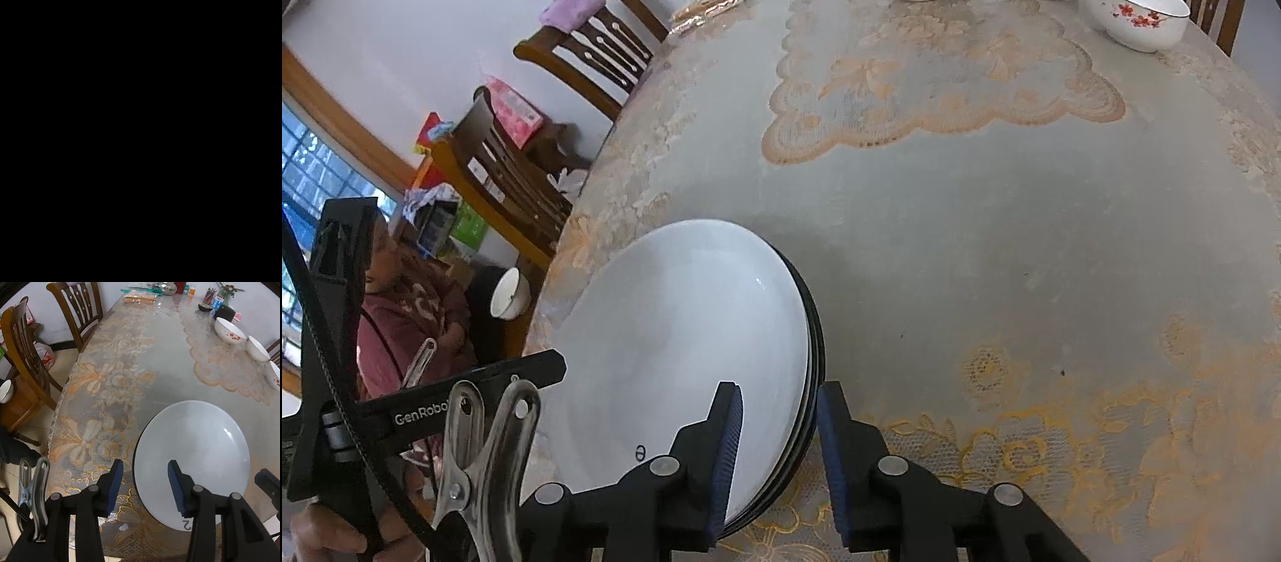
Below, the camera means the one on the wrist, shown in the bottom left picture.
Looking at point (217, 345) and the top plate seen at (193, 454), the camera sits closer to the top plate seen at (193, 454).
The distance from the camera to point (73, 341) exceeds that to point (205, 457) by 39.1 in.
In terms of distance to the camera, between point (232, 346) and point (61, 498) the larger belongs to point (232, 346).
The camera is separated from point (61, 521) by 1.9 in.
